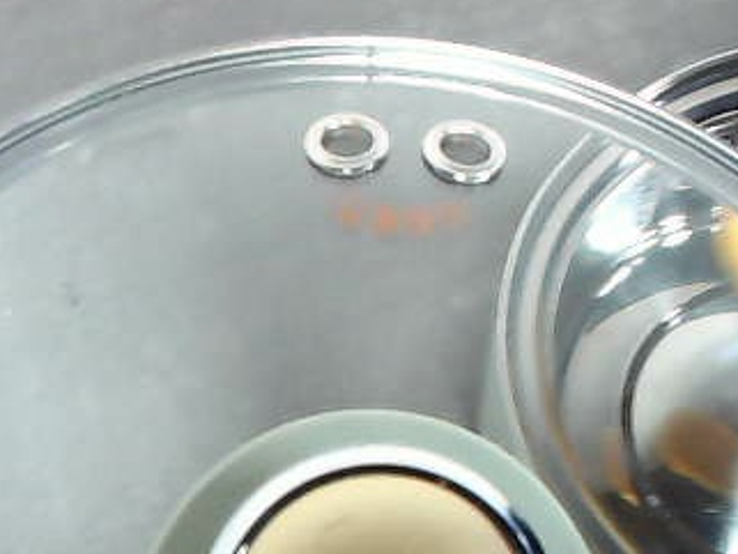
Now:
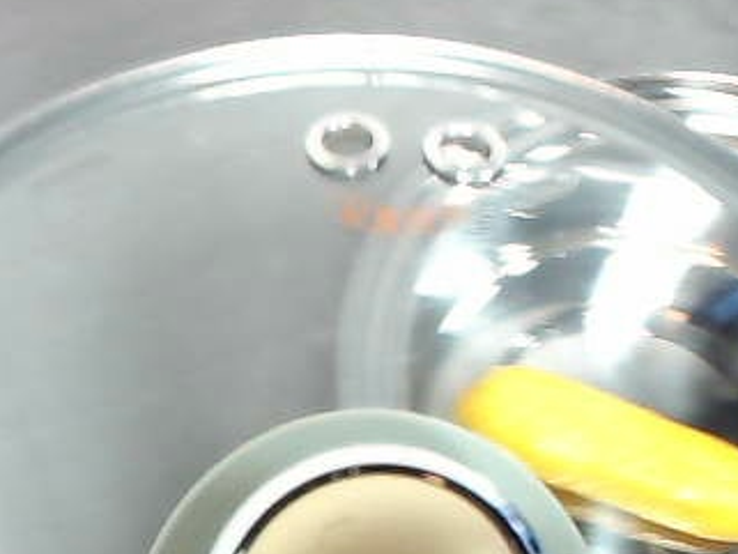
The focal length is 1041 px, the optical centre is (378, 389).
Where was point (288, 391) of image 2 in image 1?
[427, 355]
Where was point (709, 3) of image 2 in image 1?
out of view
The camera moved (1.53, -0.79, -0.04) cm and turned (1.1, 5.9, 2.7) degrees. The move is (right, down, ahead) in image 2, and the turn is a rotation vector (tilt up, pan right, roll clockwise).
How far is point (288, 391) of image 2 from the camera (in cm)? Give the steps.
Same point in image 1: (427, 355)
Lens distortion: small
Corrected for the turn = (427, 355) rotated by (-1.1, -5.9, -2.7) degrees = (319, 375)
Shift in x = 319 - 288 = 31 px
Pixels from centre = 319 - 378 = -59 px
Depth = (focal length · move right - pixels from centre · move ahead) / shift = (1041 · 1.53 - (-59) · (-0.04)) / 31 = (1592.73 - 2.36) / 31 = 1590.37 / 31 = 51.3 cm
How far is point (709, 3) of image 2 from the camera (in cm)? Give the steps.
Same point in image 1: out of view, so can't triangulate
Depth ≈ 58.9 cm
